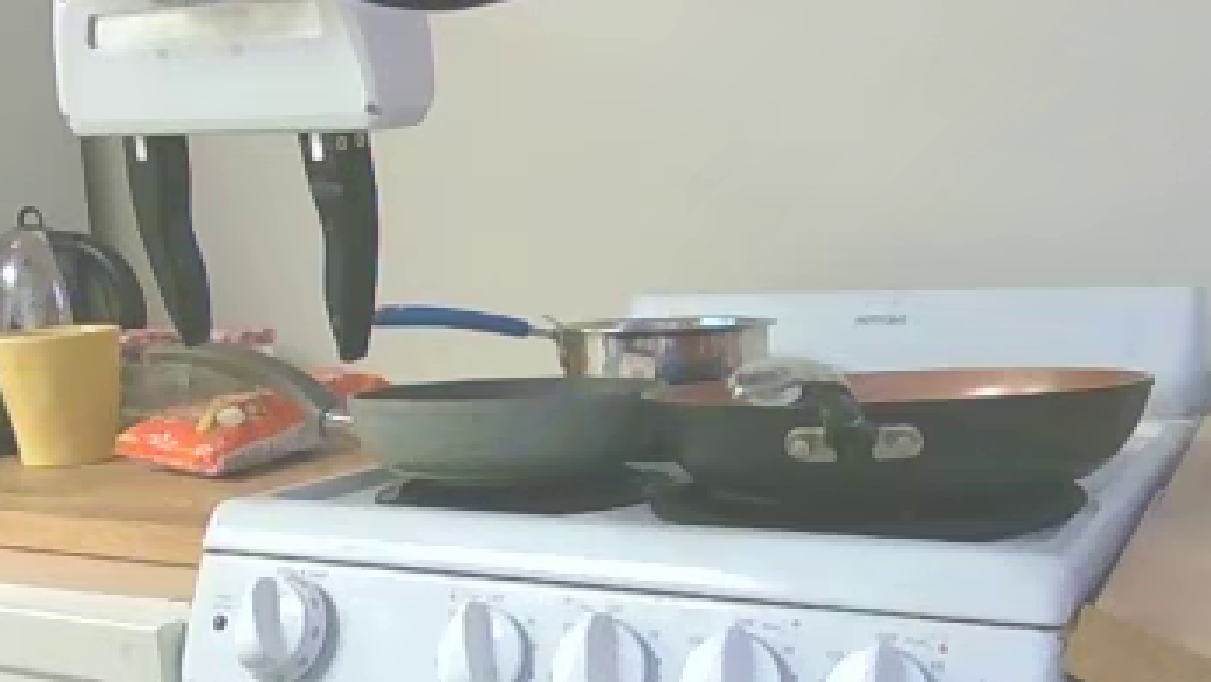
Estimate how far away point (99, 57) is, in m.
0.63
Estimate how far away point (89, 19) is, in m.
0.63
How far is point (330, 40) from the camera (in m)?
0.56
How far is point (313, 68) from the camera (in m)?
0.56
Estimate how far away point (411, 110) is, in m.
0.57
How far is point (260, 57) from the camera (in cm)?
57.7
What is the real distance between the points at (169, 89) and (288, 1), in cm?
8.1
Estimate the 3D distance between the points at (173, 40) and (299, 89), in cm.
7.4
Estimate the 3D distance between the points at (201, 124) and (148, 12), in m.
0.06
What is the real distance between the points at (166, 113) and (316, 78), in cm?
9.2
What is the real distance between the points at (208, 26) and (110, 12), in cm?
6.1
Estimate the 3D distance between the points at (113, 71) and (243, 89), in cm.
8.0
